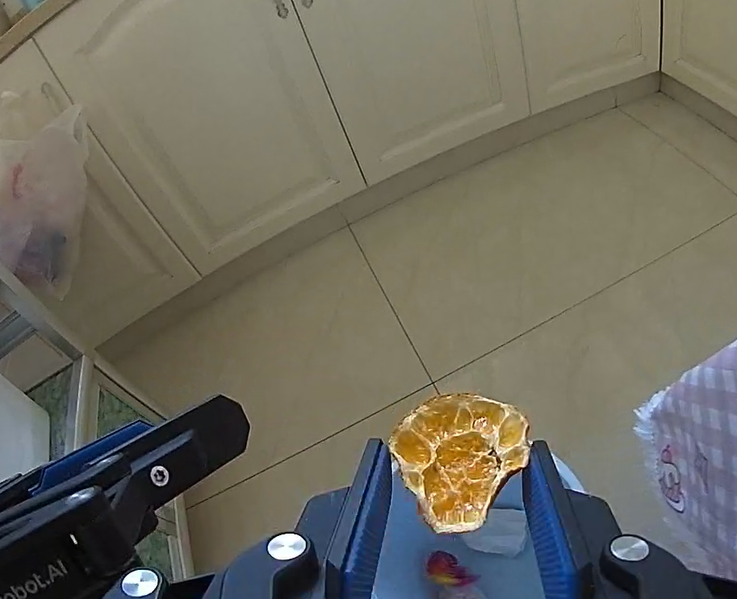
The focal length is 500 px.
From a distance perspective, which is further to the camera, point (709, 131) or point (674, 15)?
point (709, 131)

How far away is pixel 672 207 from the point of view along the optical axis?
90.5 centimetres

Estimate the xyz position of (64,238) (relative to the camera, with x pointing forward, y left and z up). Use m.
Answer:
(0.812, 0.579, 0.120)

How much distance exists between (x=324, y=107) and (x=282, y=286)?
1.344ft

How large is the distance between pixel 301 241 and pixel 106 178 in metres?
0.479

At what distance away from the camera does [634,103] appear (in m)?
1.145

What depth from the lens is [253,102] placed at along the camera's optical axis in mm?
884

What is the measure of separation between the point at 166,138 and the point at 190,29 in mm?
215

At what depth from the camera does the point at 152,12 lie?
0.691m

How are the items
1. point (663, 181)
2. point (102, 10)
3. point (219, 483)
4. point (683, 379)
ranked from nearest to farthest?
point (683, 379) < point (102, 10) < point (219, 483) < point (663, 181)

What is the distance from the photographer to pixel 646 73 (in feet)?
3.581

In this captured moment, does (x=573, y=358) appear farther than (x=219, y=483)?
No

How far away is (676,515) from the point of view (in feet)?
0.999

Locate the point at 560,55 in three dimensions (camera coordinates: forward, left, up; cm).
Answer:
(99.8, -42.1, 57.8)

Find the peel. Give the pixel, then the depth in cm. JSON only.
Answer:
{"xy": [459, 470], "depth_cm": 11.5}

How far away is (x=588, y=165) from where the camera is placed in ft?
3.450

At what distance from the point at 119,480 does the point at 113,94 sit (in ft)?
2.901

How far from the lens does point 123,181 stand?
2.931 ft
